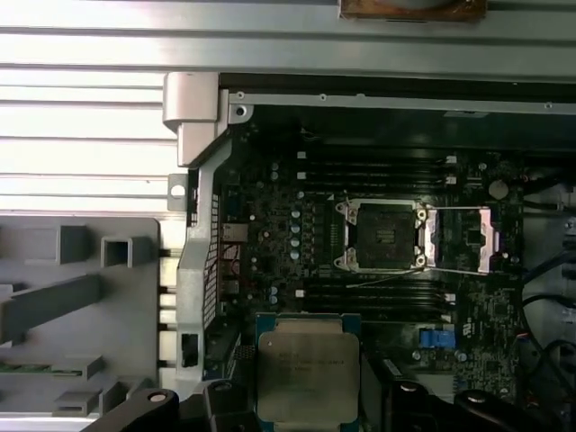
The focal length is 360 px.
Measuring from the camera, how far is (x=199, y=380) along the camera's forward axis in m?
0.213

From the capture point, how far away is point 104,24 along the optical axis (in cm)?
38.8

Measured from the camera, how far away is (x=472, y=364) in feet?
1.193

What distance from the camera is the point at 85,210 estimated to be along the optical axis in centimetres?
38.5

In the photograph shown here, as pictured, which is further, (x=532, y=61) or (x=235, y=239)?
(x=532, y=61)

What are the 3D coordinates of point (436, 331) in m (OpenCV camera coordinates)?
(0.153, 0.113, 0.360)

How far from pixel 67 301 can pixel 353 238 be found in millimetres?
277

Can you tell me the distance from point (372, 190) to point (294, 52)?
17.3 centimetres

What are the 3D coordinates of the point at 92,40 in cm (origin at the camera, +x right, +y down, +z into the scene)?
(-21.3, -19.6, 38.8)

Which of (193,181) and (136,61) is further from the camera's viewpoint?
(136,61)

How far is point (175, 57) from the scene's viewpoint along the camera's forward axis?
15.25 inches

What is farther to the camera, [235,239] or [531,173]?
[531,173]

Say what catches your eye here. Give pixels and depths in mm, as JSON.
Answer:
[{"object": "cpu", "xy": [306, 371], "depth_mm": 149}]

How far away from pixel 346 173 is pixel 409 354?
0.195m

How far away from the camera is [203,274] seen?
214 millimetres

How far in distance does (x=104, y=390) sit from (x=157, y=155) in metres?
0.244

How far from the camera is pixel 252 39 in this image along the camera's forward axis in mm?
388

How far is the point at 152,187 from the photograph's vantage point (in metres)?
0.386
